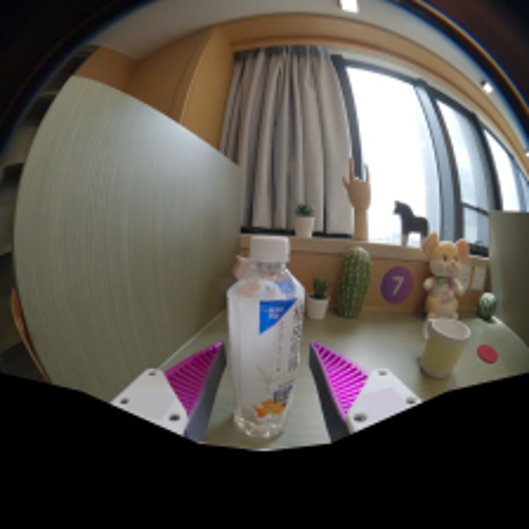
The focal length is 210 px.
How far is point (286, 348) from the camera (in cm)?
15.0
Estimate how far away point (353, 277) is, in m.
0.483
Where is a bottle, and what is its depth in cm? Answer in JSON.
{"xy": [268, 303], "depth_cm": 14.1}
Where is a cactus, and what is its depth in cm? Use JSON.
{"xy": [355, 277], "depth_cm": 48.0}
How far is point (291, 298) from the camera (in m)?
0.146
